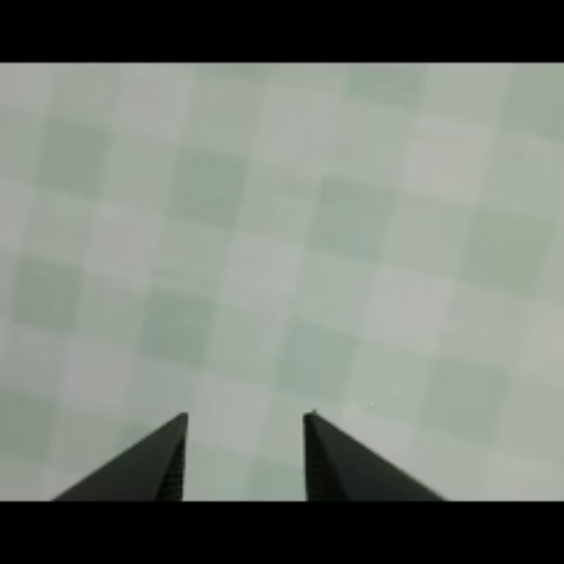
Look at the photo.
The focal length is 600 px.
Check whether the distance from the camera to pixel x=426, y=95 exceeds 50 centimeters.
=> no
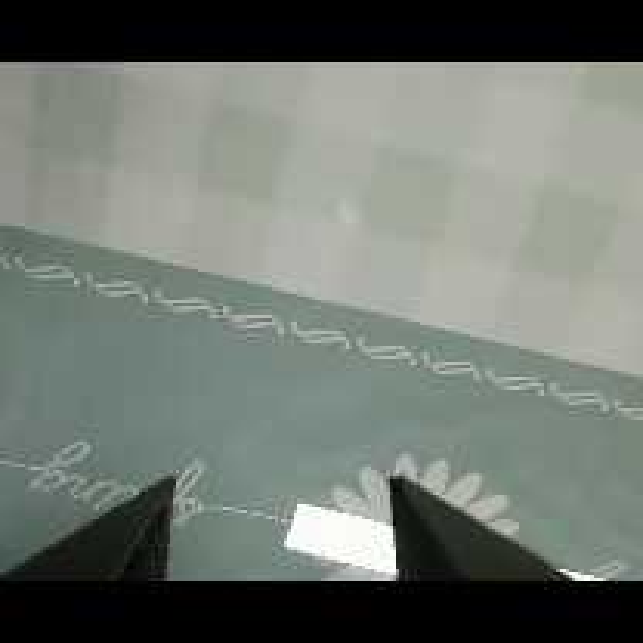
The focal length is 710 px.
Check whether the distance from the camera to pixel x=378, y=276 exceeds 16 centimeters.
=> yes
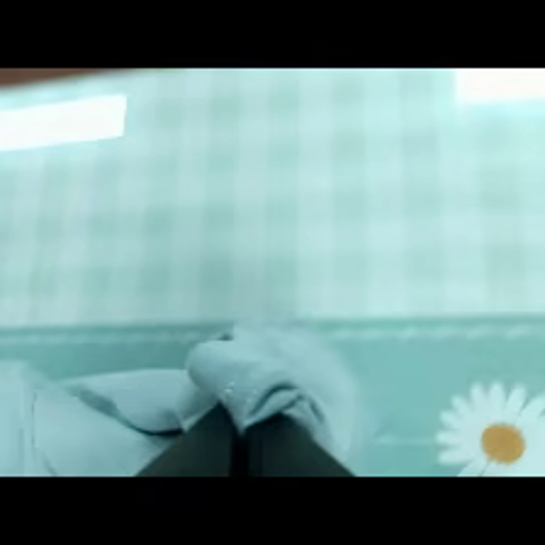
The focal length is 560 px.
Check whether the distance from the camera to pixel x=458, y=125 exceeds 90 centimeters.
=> no
